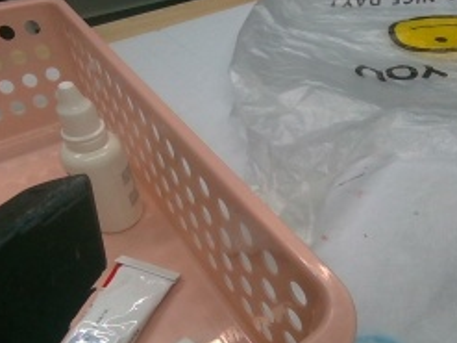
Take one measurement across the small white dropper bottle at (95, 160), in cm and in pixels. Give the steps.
True size ≈ 7.6 cm
Opposite edges: (58, 97), (133, 223)
Apparent size = √((133 - 58)² + (223 - 97)²) = 147 px
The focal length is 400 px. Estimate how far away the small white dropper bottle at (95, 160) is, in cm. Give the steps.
Distance = focal length · true size / apparent size = 400 · 7.6 / 147 = 20.7 cm
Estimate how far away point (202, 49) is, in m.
0.384
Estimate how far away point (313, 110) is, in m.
0.312
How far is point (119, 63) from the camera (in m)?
0.197
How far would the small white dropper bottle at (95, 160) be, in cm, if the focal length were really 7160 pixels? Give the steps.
Distance = focal length · true size / apparent size = 7160 · 7.6 / 147 = 370.2 cm
